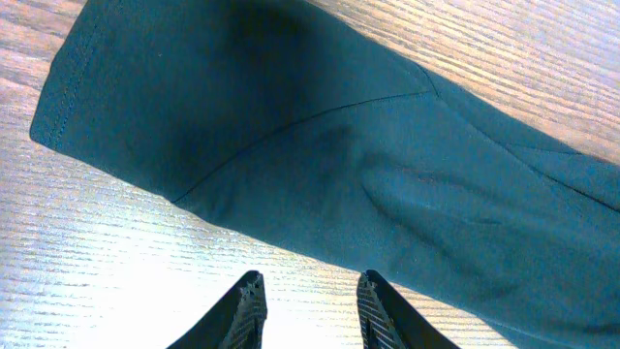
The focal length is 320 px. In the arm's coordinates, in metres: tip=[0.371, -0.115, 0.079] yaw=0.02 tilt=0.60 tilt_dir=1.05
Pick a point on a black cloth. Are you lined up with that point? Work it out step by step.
Black cloth: pixel (229, 101)
Spot straight below the gripper: (258, 241)
Error right in the picture ≈ -0.017 m
Error up in the picture ≈ 0.078 m
Picture right, in the arm's axes = (cos(yaw), sin(yaw)) = (cos(0.02), sin(0.02)) = (1.000, 0.020)
Picture up, in the arm's axes = (-sin(yaw), cos(yaw)) = (-0.020, 1.000)
Move = error right · picture right + error up · picture up = -0.017 · (1.000, 0.020) + 0.078 · (-0.020, 1.000) = (-0.019, 0.078) m
Goal = tip + move = (0.371, -0.115) + (-0.019, 0.078) = (0.352, -0.037) m
Length of the move = √((-0.019)² + 0.078²) = 0.080 m
Lined up (within 0.02 m)? 0.080 ≥ 0.02, so no
